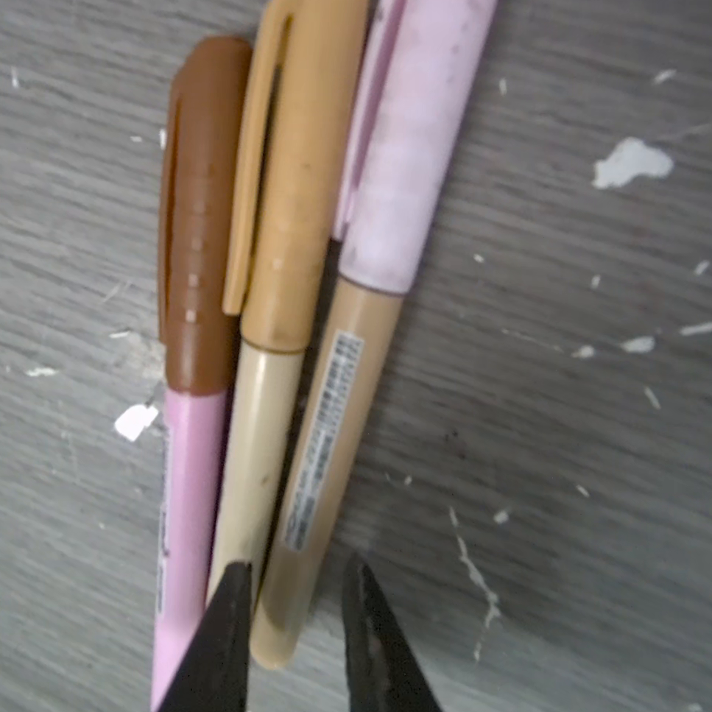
Where is the tan cap located at (304, 164) vertically relative to where my hand is pointing, in the wrist camera image? Roughly is fine.
Up 7 cm

Measure how far the tan-barrelled pen located at (337, 407) is from the gripper's fingertips. Roughly is fine.
3 cm

If the gripper moves 0.9 cm in the direction it points, is it still short of the tan cap located at (304, 164), or not?
Yep

In this picture, the pink cap located at (429, 72) is left of the gripper or right?
Right

What translation of the gripper, in its own frame, lands the fingertips on the brown cap located at (201, 201)? Roughly is fine.
Left 2 cm, up 6 cm, forward 2 cm

